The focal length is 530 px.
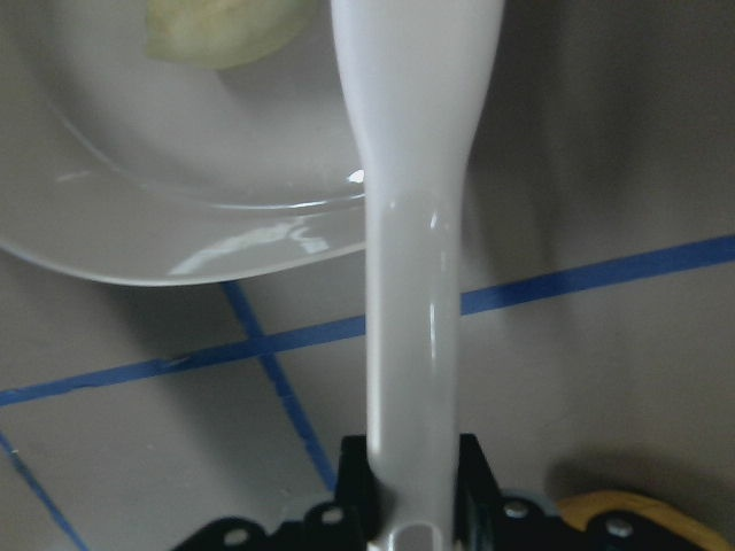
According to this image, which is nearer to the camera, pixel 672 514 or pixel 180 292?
pixel 672 514

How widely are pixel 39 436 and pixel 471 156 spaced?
0.33 metres

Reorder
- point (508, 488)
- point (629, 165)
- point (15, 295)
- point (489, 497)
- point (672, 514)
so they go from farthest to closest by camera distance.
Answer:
1. point (15, 295)
2. point (508, 488)
3. point (672, 514)
4. point (629, 165)
5. point (489, 497)

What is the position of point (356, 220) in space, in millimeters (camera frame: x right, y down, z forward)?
(-5, -22, 211)

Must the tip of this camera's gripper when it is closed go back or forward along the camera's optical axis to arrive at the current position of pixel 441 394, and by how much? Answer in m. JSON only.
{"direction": "back", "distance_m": 0.028}

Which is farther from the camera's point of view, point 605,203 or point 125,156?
point 125,156

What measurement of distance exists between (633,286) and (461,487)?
107 millimetres

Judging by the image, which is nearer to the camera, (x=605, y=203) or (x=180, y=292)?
(x=605, y=203)

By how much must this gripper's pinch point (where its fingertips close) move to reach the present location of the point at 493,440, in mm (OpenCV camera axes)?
(45, 18, 86)

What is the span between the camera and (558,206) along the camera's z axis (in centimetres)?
19.1

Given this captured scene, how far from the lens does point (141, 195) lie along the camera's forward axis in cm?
23.5

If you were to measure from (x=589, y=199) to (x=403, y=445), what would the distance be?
112mm

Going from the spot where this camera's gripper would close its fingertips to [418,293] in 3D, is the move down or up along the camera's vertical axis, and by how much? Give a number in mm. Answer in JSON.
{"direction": "up", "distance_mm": 54}

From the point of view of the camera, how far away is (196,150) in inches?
8.62

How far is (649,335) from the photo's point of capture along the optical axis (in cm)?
20.4

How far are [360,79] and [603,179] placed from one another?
4.11 inches

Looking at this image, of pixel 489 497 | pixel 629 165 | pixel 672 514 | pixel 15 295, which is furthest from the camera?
pixel 15 295

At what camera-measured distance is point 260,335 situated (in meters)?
0.26

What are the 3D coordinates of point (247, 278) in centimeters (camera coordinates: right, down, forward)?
(-5.5, 0.0, 24.3)

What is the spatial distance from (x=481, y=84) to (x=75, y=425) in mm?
322

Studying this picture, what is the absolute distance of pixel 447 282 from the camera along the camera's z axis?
0.424 feet

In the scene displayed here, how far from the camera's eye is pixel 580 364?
0.22 metres

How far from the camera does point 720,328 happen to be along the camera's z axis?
0.640 feet

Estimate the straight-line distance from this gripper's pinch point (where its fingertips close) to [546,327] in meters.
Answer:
0.09

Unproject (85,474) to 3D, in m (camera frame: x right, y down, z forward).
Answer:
(-0.187, 0.130, 0.350)

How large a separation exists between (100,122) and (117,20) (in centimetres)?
4.3

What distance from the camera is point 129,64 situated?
21.0cm
